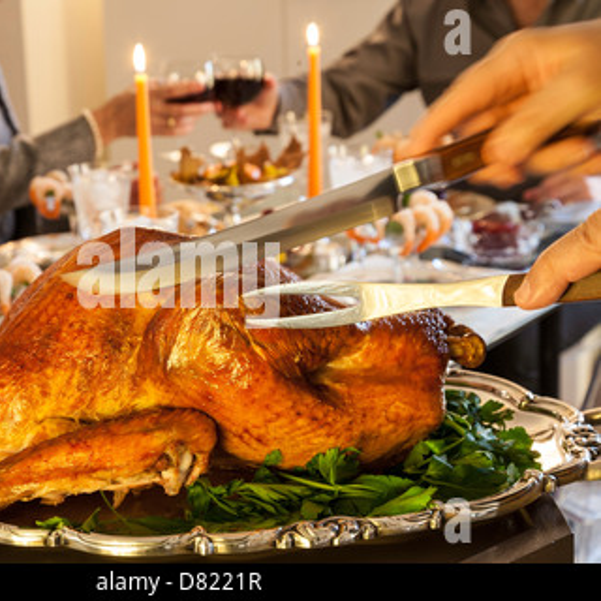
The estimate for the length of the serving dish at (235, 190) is 0.5 feet.
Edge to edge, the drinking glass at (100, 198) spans 0.2 feet.
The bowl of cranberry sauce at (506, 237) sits 6.8 feet from the camera.
